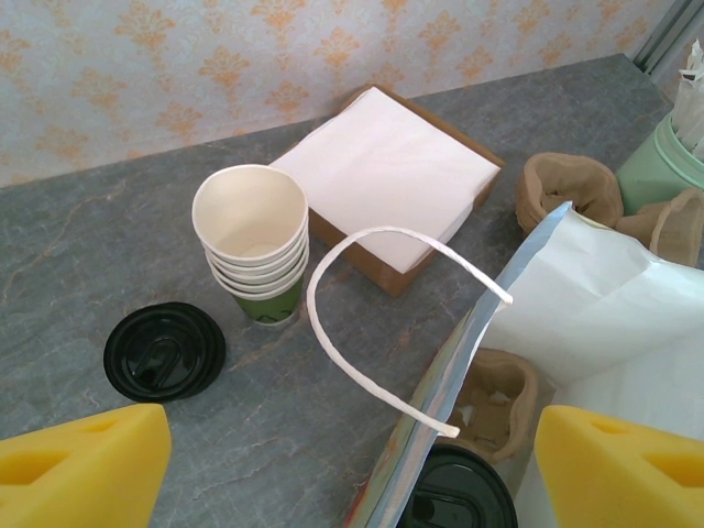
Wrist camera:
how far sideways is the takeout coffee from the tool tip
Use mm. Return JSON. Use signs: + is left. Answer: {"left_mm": -68}
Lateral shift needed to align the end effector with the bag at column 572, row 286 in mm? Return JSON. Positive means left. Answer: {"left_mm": -138}
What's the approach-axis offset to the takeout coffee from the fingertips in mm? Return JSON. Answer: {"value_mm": 114}
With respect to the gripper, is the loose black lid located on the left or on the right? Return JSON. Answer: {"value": "left"}
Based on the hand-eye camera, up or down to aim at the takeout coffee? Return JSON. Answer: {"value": "down"}
